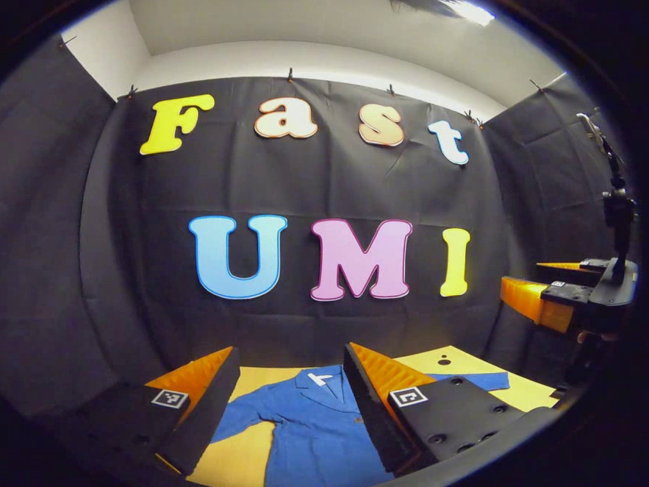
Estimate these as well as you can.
(1) Between the spot at pixel (171, 171) and the spot at pixel (470, 345), which is nearer the lens?
Solution: spot at pixel (171, 171)
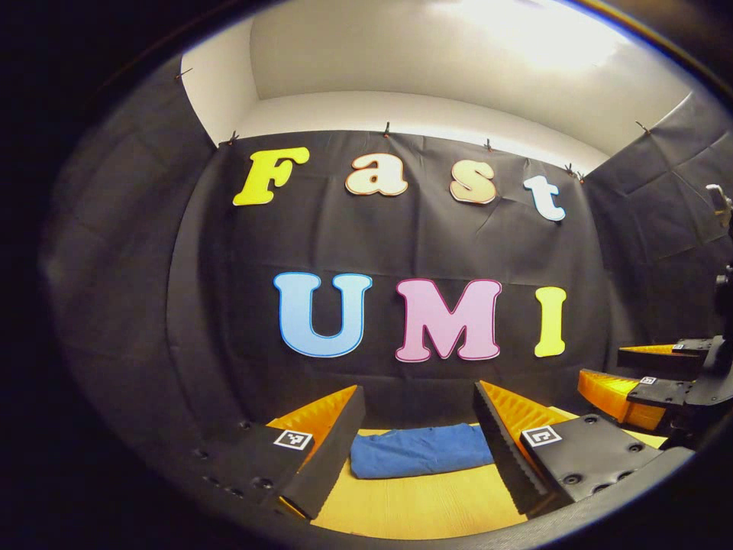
(2) Between the spot at pixel (289, 374) and the spot at pixel (234, 218), which is nearer the lens?
Solution: spot at pixel (289, 374)
